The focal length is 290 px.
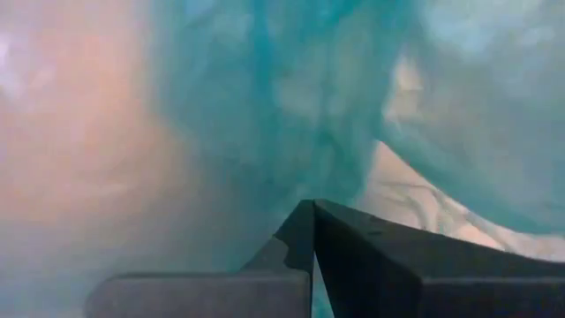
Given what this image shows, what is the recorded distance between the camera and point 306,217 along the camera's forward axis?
0.088 meters

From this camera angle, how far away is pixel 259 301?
1.40 inches

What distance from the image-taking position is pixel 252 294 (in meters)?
0.035

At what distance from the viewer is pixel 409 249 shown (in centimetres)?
5.6

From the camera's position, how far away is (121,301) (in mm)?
37

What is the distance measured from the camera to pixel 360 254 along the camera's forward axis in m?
0.067

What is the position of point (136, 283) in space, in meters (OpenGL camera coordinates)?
(-0.019, -0.016, -0.037)

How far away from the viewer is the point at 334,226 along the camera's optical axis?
8.0 centimetres

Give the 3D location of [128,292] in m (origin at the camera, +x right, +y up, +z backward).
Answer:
(-0.020, -0.017, -0.036)

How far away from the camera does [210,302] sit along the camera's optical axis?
3.6cm

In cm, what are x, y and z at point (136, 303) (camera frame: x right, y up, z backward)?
(-1.9, -1.8, -3.7)

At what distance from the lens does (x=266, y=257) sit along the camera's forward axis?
0.215 feet
